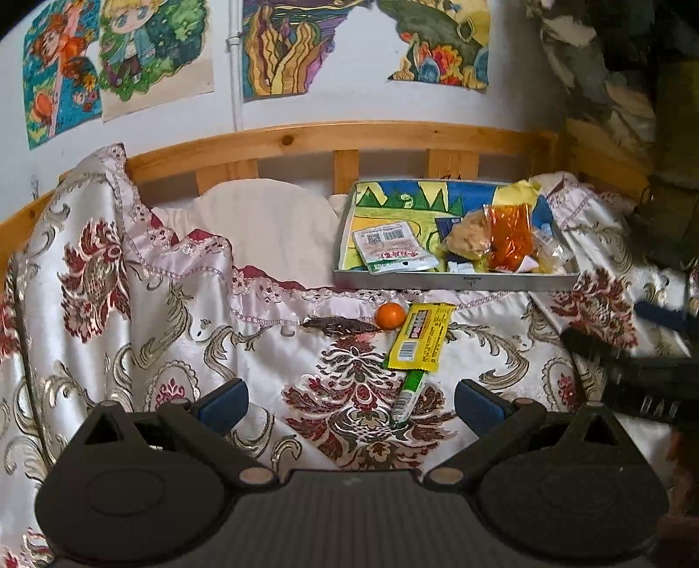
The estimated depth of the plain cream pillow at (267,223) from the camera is 0.501 m.
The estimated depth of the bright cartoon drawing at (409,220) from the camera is 0.538 m.
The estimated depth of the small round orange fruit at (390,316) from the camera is 0.373 m.
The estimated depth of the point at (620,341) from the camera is 0.293 m.
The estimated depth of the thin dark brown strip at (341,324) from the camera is 0.372 m.
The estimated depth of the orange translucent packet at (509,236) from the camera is 0.414 m.
